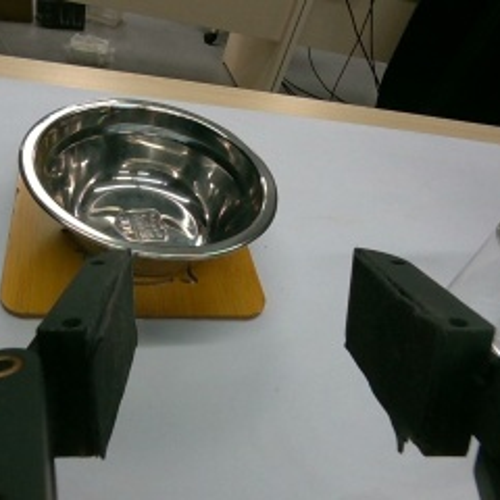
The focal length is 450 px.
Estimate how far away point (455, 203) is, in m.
0.403
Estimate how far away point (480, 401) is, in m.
0.071
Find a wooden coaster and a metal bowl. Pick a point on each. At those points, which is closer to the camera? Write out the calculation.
Wooden coaster: pixel (217, 292), depth ≈ 25.4 cm
Metal bowl: pixel (153, 182), depth ≈ 29.3 cm
Depths: 25.4 < 29.3
Closer to the camera: wooden coaster
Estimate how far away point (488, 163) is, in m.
0.482
